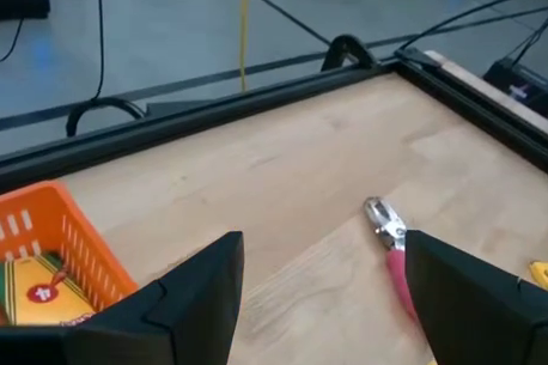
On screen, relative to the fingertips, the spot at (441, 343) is lower.
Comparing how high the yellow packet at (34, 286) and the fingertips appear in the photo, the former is lower.
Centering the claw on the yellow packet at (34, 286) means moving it 5.9 inches to the left and 2.9 inches down.
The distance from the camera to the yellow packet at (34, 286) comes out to 8.4 inches.
